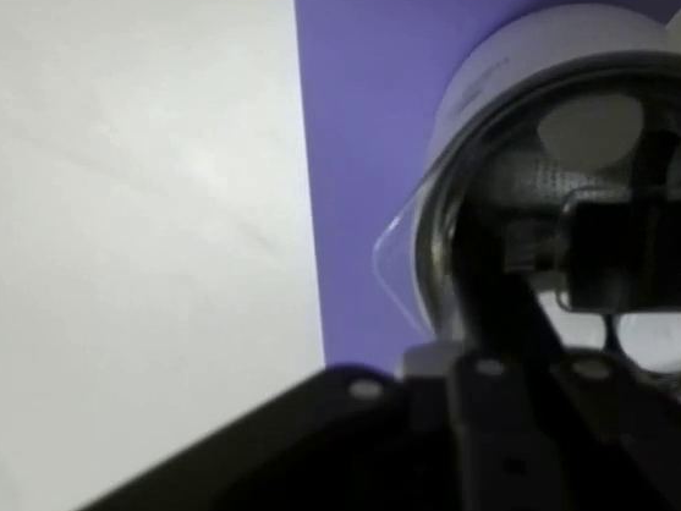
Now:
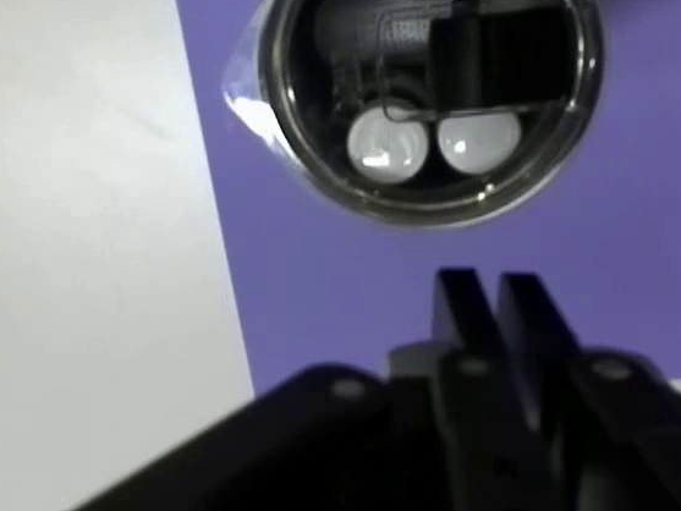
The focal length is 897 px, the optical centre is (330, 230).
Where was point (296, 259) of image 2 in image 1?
hidden
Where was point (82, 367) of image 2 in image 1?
hidden
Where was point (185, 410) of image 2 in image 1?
out of view
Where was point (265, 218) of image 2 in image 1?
[374, 347]
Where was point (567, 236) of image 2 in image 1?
out of view
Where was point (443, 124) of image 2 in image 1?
[624, 318]
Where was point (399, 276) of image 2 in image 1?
hidden
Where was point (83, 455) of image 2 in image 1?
out of view
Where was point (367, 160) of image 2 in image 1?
hidden
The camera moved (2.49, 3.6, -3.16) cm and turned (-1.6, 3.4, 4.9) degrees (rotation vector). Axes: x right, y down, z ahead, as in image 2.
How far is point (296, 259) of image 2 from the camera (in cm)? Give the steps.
Match in image 1: hidden, so can't triangulate
Estimated depth ≈ 34.9 cm
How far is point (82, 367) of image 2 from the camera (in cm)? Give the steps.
Match in image 1: hidden, so can't triangulate
Estimated depth ≈ 37.5 cm
